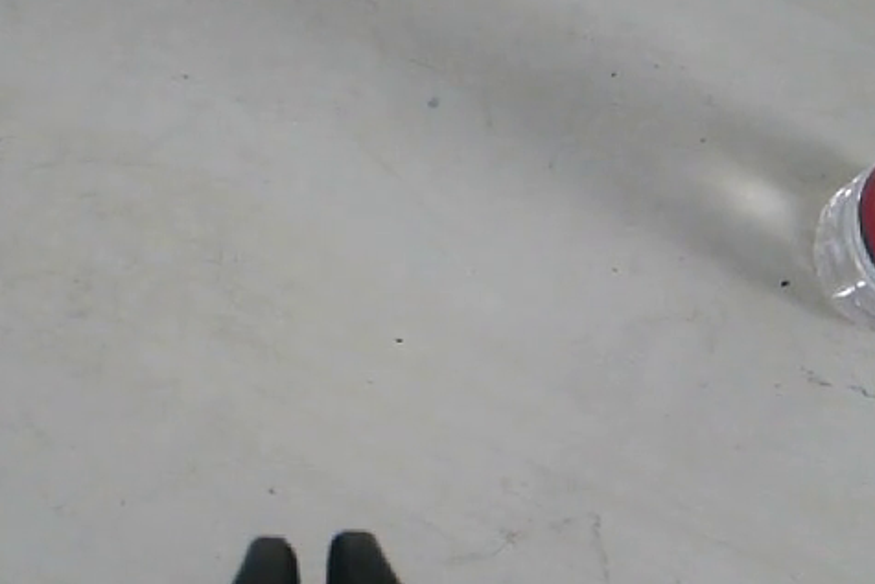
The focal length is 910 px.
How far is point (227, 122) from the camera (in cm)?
36.6
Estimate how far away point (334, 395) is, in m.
0.335
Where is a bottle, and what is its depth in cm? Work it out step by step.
Location: (863, 220)
Endpoints: (860, 175), (860, 323)
Size in the image = 323 - 175 = 148 px
Actual size ~ 5.3 cm
Depth = focal length * actual size / size in the image = 910 * 5.3 / 148 = 32.6 cm
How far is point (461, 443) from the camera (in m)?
0.329
